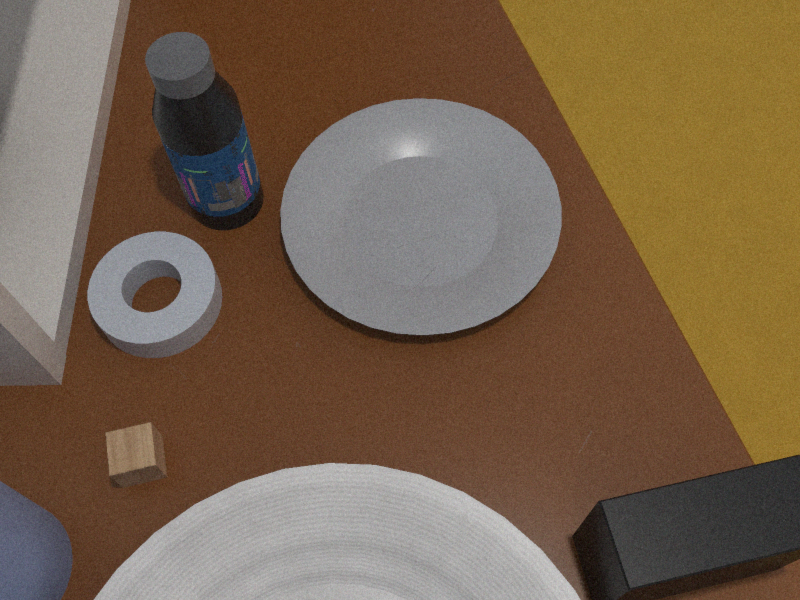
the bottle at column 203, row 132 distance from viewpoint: 42.2 cm
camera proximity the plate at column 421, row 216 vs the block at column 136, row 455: The block
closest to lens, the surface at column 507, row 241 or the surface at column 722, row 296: The surface at column 507, row 241
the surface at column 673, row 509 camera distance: 35.1 cm
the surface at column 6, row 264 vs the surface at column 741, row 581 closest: The surface at column 741, row 581
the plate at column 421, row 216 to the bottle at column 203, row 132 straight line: 13.5 cm
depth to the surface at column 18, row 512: 36.3 cm
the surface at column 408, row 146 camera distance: 51.5 cm
